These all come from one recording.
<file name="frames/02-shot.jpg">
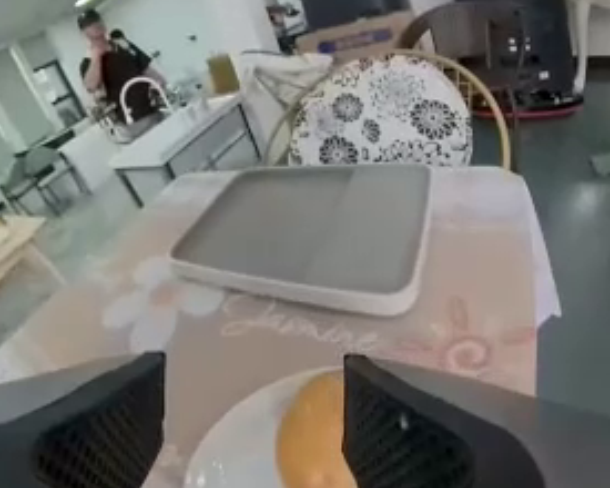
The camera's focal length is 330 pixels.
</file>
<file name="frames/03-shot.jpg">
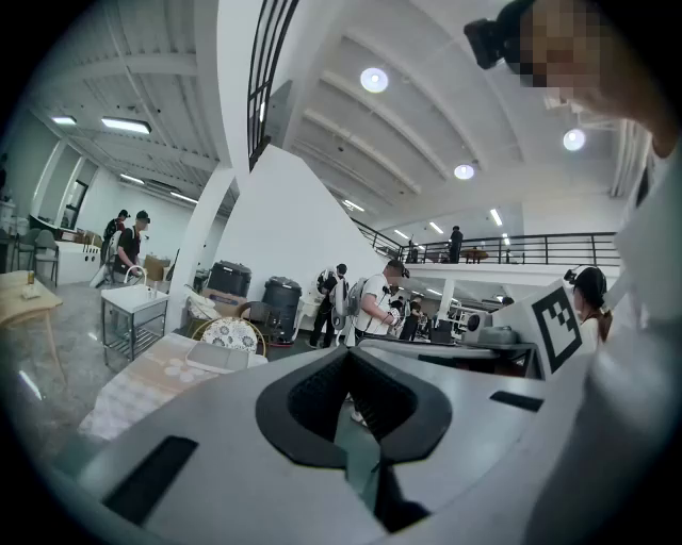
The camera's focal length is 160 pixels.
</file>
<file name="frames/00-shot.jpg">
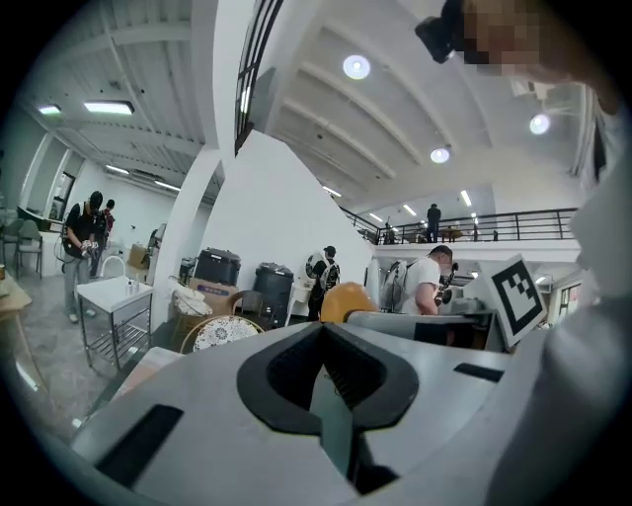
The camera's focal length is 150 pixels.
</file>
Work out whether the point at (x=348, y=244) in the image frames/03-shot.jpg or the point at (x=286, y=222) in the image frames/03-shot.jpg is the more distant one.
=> The point at (x=348, y=244) in the image frames/03-shot.jpg
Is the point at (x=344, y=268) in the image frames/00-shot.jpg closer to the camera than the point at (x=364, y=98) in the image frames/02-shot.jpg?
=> No
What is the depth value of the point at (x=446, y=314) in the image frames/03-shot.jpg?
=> 159.9 in
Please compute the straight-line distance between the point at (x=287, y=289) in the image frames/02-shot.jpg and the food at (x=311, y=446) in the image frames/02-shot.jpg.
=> 6.6 in
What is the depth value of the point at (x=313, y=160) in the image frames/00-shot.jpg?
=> 246.7 in
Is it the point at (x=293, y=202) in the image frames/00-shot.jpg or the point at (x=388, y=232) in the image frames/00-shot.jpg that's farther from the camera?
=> The point at (x=388, y=232) in the image frames/00-shot.jpg
